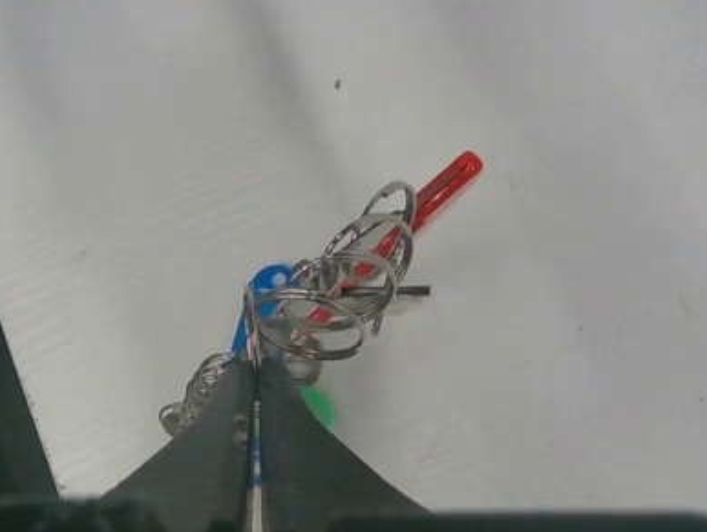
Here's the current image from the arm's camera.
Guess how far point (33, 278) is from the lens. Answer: 29.5 centimeters
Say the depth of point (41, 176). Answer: 30.5 centimeters
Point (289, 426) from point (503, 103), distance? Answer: 24.8 centimeters
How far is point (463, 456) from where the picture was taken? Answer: 29.0 centimeters
